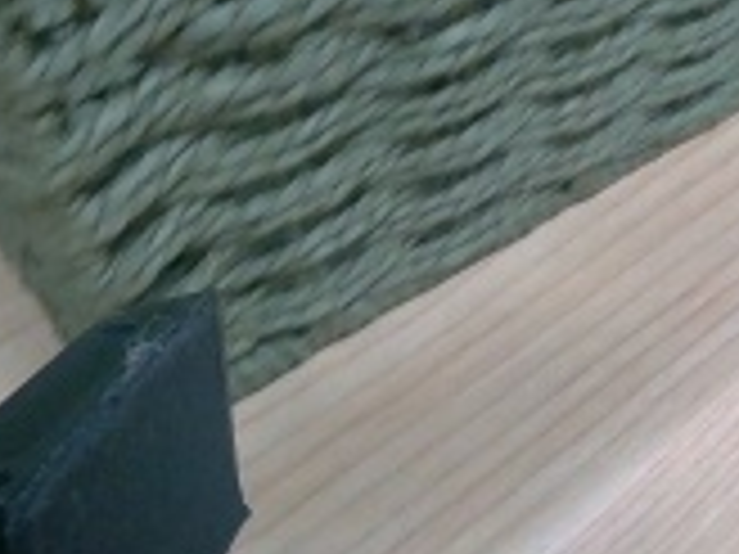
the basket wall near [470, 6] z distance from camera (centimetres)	13.7
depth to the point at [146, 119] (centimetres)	11.9
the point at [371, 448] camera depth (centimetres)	15.8
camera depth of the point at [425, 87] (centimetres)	14.3
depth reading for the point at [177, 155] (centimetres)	12.5
